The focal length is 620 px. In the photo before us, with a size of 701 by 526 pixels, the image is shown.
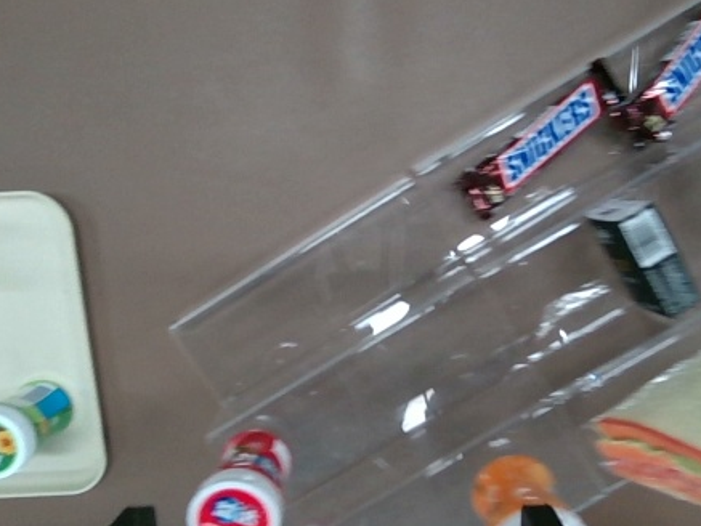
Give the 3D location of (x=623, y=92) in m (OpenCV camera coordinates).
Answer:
(0.200, -0.125, 0.449)

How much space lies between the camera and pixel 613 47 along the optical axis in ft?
1.602

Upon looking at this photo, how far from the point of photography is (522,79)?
1.627 ft

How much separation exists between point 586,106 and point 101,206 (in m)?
0.392

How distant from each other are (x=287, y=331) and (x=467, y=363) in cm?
15.7

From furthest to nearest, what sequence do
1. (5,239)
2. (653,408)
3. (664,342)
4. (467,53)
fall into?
(5,239)
(467,53)
(664,342)
(653,408)

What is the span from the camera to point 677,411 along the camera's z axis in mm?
332

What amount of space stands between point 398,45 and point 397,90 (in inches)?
1.36

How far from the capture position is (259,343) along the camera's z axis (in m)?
0.534

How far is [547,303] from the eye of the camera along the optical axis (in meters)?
0.515

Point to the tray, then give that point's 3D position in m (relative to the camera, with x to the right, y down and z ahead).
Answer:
[8, 283], at (-0.288, 0.018, 0.535)

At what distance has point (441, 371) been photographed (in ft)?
1.732

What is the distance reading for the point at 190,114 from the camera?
0.513 m

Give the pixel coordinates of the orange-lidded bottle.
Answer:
[514,517]

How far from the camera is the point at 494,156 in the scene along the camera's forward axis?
460mm

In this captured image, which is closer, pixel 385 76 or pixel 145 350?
pixel 385 76

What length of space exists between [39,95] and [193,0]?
0.480ft

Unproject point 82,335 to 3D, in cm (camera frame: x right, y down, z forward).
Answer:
(-22.9, 6.3, 53.8)

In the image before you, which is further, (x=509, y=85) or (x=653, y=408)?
(x=509, y=85)
